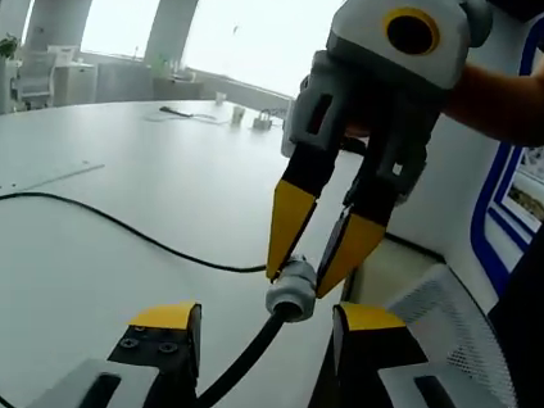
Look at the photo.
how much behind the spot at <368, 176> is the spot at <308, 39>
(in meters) 2.1 m
